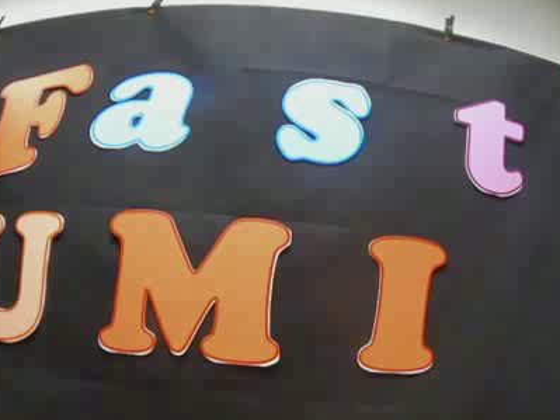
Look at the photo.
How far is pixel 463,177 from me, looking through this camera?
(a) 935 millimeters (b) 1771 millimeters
a
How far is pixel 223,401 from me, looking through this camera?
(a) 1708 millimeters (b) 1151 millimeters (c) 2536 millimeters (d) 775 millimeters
d
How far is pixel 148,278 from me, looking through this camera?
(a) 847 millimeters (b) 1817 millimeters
a
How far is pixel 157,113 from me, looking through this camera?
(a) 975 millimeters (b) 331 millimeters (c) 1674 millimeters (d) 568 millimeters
a
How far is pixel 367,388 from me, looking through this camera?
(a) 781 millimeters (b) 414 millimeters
a
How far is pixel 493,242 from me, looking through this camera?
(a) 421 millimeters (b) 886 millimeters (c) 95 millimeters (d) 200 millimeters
b
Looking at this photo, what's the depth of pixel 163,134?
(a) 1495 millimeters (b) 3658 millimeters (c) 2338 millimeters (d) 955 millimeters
d
